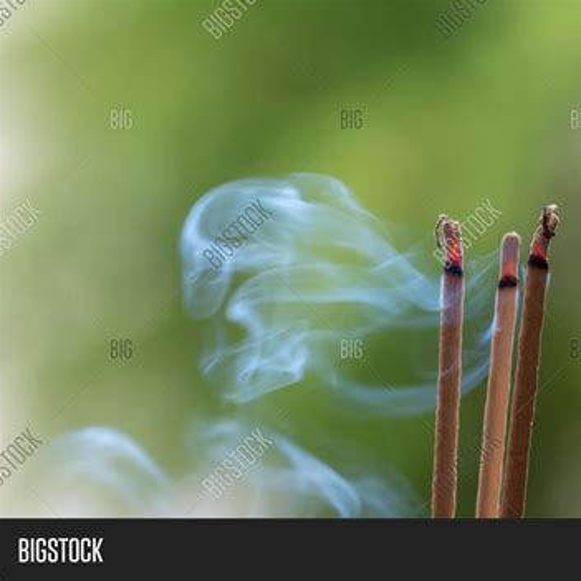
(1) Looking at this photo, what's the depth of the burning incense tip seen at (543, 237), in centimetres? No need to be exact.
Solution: 21 centimetres.
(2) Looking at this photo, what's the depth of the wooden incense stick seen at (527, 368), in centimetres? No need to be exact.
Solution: 21 centimetres.
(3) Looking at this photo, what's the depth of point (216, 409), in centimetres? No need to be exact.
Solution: 31 centimetres.
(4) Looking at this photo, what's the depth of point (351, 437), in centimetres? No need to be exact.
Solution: 31 centimetres.
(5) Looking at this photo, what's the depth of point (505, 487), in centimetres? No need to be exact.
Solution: 21 centimetres.
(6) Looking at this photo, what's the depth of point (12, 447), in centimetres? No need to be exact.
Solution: 31 centimetres.
